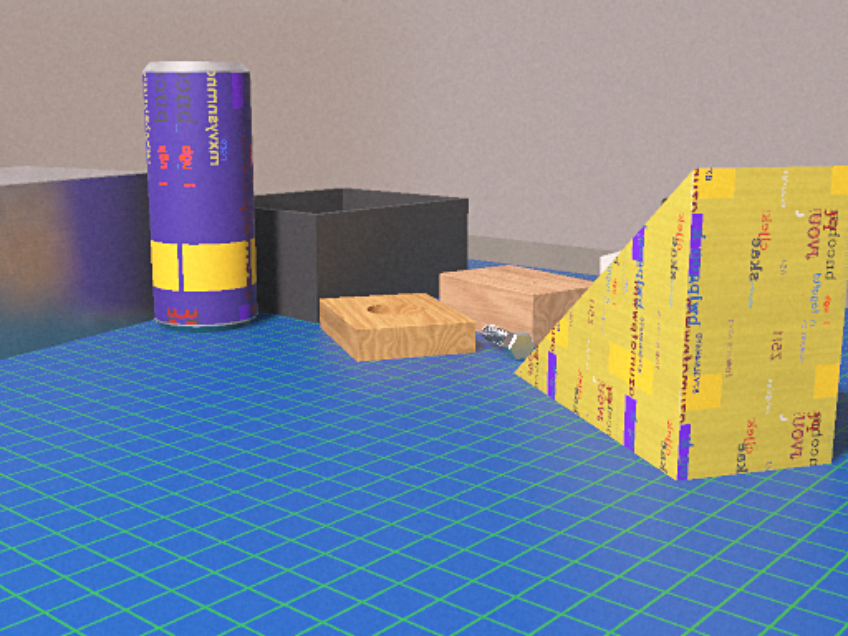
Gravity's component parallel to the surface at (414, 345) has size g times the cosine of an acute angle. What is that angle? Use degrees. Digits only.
0
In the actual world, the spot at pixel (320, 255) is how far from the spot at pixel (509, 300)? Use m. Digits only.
0.11
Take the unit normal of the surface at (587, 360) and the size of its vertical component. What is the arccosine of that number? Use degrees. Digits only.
90
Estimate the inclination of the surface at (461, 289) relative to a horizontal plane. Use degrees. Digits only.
89
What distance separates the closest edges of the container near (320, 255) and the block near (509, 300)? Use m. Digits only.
0.04
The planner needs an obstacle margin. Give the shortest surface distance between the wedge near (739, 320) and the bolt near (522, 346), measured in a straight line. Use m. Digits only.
0.02
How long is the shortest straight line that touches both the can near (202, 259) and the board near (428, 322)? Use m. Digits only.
0.03
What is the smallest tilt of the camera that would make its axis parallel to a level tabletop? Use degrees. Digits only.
12
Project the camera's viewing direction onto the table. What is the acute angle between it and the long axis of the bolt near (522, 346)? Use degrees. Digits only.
23
